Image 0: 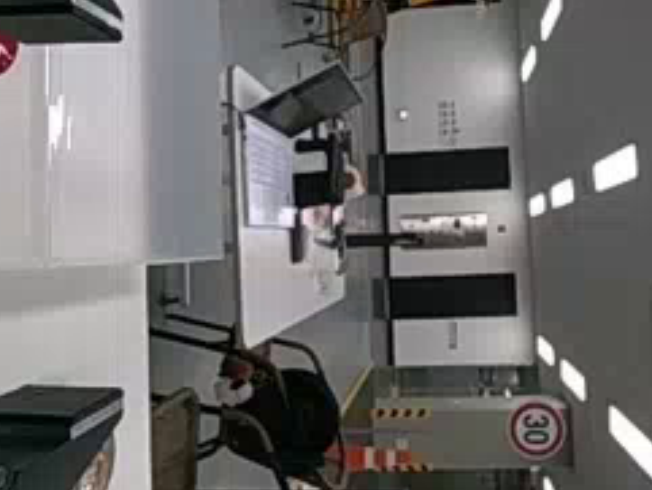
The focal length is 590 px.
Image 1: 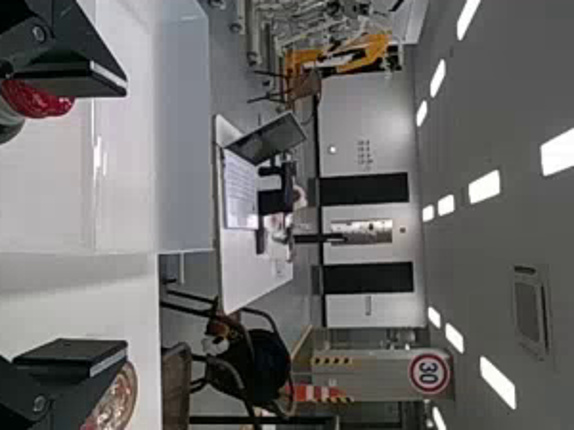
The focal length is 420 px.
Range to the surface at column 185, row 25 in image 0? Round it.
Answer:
about 0.6 m
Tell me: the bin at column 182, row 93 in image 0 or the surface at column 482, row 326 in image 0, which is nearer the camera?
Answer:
the bin at column 182, row 93 in image 0
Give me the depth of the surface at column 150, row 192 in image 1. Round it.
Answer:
about 0.6 m
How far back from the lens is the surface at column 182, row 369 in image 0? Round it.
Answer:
about 2.6 m
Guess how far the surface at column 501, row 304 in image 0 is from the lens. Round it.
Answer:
about 7.2 m
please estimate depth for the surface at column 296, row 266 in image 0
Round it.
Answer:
about 1.6 m
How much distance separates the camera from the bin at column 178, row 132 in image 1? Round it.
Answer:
about 0.6 m
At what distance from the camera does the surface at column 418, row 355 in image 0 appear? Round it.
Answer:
about 7.5 m
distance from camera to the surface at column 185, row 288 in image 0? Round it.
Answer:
about 2.4 m
